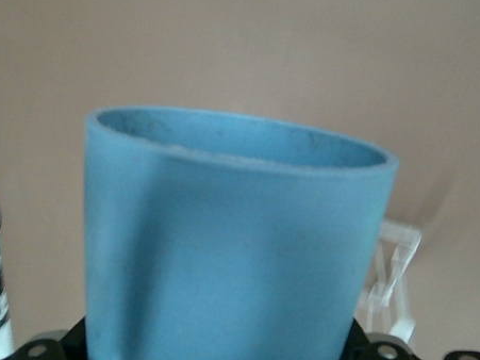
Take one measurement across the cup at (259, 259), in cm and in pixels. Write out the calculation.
True span ≈ 9.5 cm
Edges: (85, 259), (370, 259)
Apparent span = 370 - 85 = 285 px
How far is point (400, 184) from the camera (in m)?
0.512
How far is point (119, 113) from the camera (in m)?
0.138
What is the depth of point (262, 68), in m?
0.473
